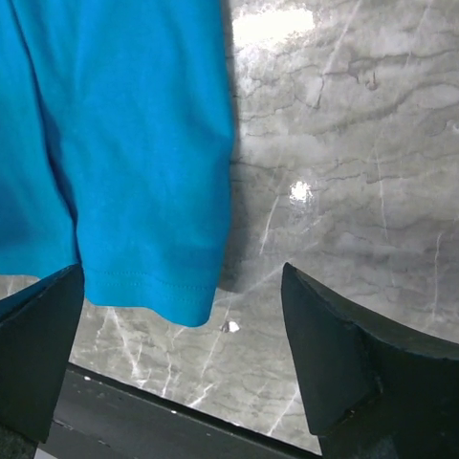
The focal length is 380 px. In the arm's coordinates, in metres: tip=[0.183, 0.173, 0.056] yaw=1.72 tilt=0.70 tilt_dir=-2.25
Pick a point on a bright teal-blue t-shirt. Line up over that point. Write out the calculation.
Bright teal-blue t-shirt: pixel (87, 107)
Where the gripper would land: (213, 247)
Offset right in the image ≈ -0.085 m
Offset up in the image ≈ 0.058 m
Image right, in the arm's axes = (cos(yaw), sin(yaw)) = (cos(1.72), sin(1.72)) = (-0.149, 0.989)
Image up, in the arm's axes = (-sin(yaw), cos(yaw)) = (-0.989, -0.149)
Move = offset right × image right + offset up × image up = -0.085 × (-0.149, 0.989) + 0.058 × (-0.989, -0.149) = (-0.045, -0.093) m
Goal = tip + move = (0.183, 0.173) + (-0.045, -0.093) = (0.138, 0.080) m
Length of the move = √((-0.045)² + (-0.093)²) = 0.103 m
Lined up to begin with (within 0.02 m)? 0.103 ≥ 0.02, so no
